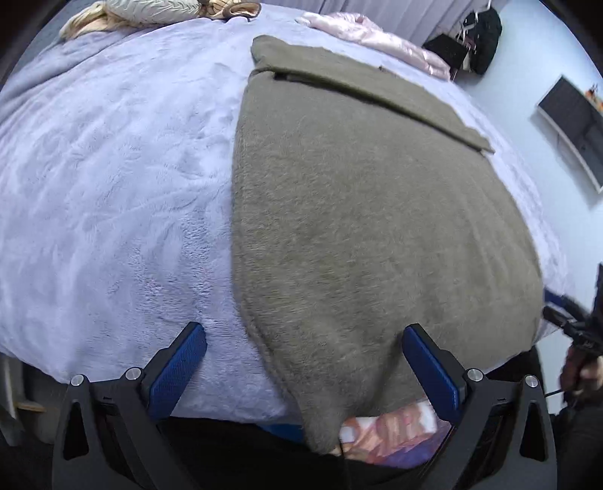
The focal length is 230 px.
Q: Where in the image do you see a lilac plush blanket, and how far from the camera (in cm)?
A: 112,181, 9.8 cm
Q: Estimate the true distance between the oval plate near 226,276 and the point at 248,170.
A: I don't see any oval plate in this image.
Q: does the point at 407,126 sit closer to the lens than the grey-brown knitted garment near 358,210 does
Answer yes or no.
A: no
